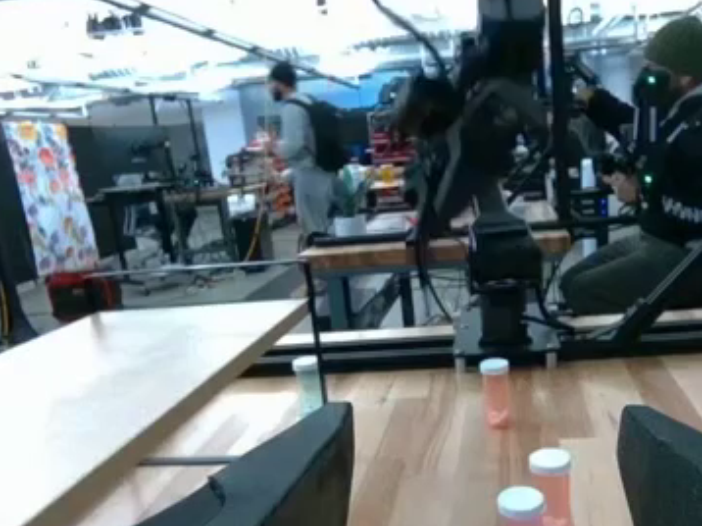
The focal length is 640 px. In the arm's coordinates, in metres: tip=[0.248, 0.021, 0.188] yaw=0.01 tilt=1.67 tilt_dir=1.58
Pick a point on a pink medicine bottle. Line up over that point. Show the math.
Pink medicine bottle: pixel (522, 503)
Going straight down, the gripper lands: below the image
Gap right in the image ~ 0.019 m
Gap up in the image ~ 0.223 m
Image right, in the arm's axes = (cos(yaw), sin(yaw)) = (cos(0.01), sin(0.01)) = (1.000, 0.010)
Image up, in the arm's axes = (-sin(yaw), cos(yaw)) = (-0.010, 1.000)
Move = gap right * image right + gap up * image up = 0.019 * (1.000, 0.010) + 0.223 * (-0.010, 1.000) = (0.017, 0.223) m
Target = tip + move = (0.248, 0.021) + (0.017, 0.223) = (0.265, 0.244) m
Distance to move = sqrt(0.017**2 + 0.223**2) = 0.224 m
Lined up before moving (within 0.02 m)? 0.224 >= 0.02, so no
